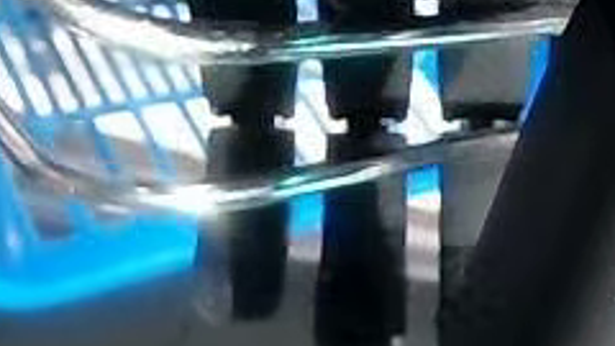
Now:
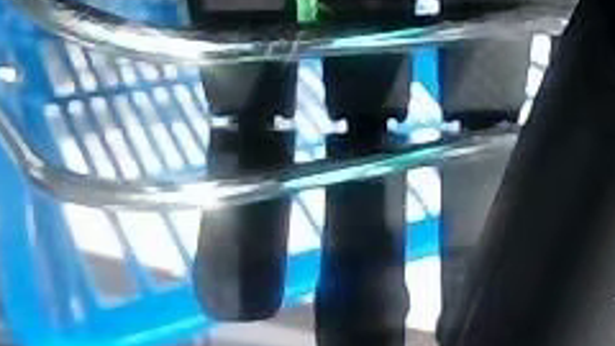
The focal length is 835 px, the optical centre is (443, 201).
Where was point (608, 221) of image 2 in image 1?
on the gripper
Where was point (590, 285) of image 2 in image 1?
on the gripper
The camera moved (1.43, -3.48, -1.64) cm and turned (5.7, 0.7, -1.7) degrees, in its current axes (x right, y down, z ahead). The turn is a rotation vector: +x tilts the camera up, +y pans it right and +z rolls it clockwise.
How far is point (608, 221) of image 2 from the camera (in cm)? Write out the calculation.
In image 1: it moves with the camera, so can't triangulate
Depth by eye ~ 6.0 cm
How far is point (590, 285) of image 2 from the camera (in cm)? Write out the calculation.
In image 1: it moves with the camera, so can't triangulate
Depth by eye ~ 6.2 cm
